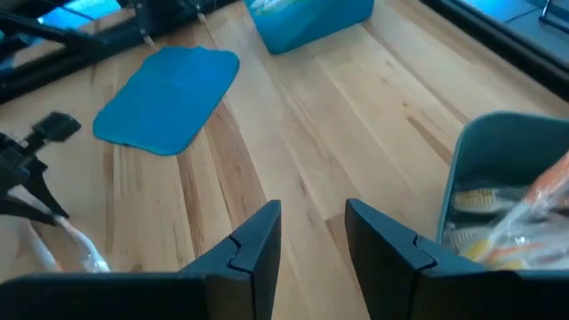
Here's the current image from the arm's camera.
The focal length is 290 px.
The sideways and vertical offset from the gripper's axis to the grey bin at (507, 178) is 17.6cm to the right and 4.6cm down.
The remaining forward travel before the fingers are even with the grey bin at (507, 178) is 13.0cm.
